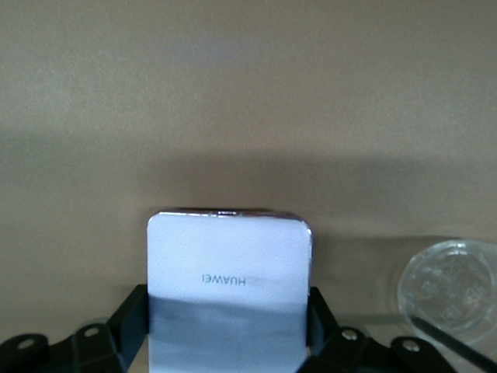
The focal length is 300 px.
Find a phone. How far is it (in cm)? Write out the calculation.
Position in the image: (230, 270)
Opposite edges: (148, 291), (308, 291)
Apparent span = 308 - 148 = 160 px
True span ≈ 7.4 cm
Depth = focal length * true span / apparent span = 300 * 7.4 / 160 = 13.9 cm
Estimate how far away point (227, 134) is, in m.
0.149
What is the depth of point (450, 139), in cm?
15.5
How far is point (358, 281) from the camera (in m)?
0.164
